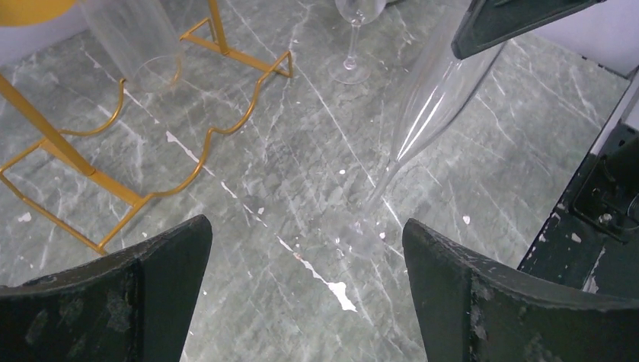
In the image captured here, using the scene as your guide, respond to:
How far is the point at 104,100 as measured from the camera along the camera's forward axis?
455 millimetres

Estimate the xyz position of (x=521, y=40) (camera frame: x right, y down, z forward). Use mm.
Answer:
(362, -251, 585)

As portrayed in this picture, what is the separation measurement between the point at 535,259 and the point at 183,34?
0.590m

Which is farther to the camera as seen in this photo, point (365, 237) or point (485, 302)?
point (365, 237)

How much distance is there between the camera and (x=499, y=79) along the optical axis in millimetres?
525

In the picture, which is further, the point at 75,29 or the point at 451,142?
the point at 75,29

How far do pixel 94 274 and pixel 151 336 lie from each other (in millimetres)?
28

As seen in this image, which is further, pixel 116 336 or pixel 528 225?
pixel 528 225

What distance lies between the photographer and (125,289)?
0.083 metres

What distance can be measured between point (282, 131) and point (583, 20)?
1.905 ft

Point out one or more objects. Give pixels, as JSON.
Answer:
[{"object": "glass", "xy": [428, 105]}]

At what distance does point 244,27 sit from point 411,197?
400mm

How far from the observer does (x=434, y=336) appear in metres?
0.108

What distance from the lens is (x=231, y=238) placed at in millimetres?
361

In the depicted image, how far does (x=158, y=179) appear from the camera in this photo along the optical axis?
0.394m

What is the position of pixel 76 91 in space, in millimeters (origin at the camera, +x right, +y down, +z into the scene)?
(-344, -127, 462)

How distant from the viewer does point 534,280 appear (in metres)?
0.081

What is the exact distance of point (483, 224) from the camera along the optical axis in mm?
386
